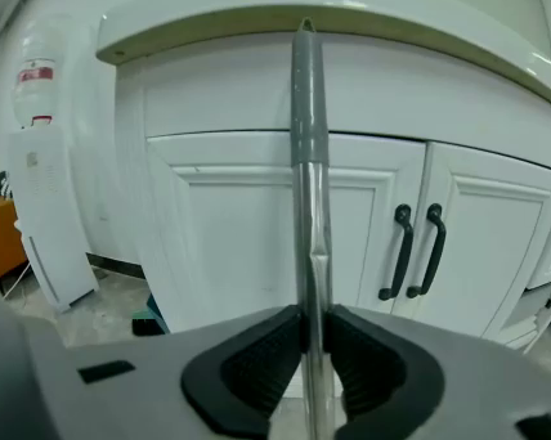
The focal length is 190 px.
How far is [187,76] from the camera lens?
159 millimetres

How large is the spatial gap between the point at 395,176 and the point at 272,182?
0.400 feet

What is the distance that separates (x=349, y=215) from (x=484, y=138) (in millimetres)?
180

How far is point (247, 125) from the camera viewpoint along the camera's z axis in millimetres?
170

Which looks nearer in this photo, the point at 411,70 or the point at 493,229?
the point at 411,70

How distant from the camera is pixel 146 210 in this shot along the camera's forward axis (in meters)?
0.218

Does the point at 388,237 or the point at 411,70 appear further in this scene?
the point at 388,237

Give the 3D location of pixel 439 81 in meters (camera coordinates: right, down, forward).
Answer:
(0.151, -0.134, 0.119)

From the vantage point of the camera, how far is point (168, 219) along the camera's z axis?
0.714ft

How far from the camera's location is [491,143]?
12.4 centimetres

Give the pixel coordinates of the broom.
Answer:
[307, 146]

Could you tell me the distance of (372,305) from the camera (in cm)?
22.3

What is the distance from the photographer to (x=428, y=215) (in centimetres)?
16.7

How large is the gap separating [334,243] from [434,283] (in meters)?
0.155

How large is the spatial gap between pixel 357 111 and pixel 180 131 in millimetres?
171

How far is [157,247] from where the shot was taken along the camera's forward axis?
234mm

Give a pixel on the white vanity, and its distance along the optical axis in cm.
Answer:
(223, 221), 21.1 cm

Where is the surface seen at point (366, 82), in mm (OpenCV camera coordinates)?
(76, -123, 137)
